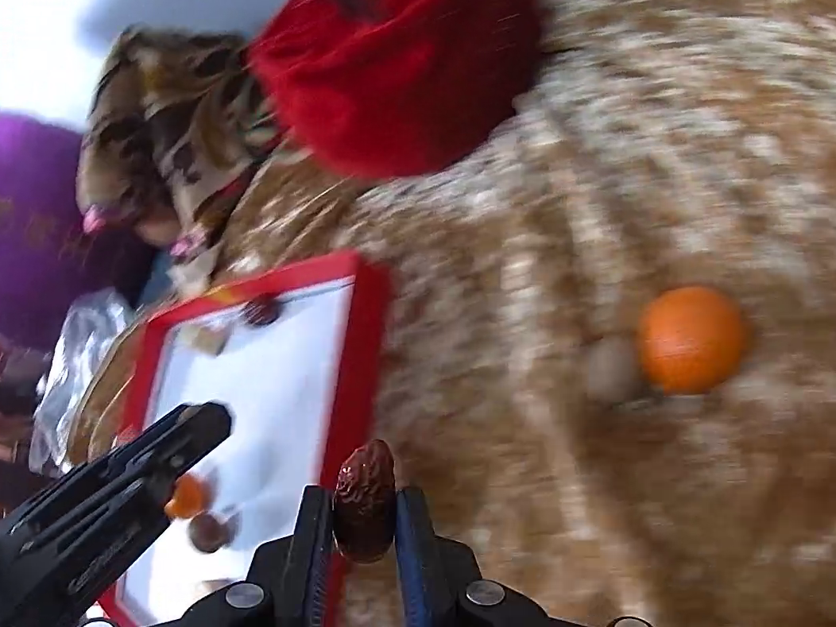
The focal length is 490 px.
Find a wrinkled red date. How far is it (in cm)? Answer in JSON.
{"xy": [364, 500], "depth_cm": 10.9}
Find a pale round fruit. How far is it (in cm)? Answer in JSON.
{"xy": [612, 368], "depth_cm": 14.5}
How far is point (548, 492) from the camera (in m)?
0.16
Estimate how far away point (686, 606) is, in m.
0.12
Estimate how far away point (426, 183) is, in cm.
24.9
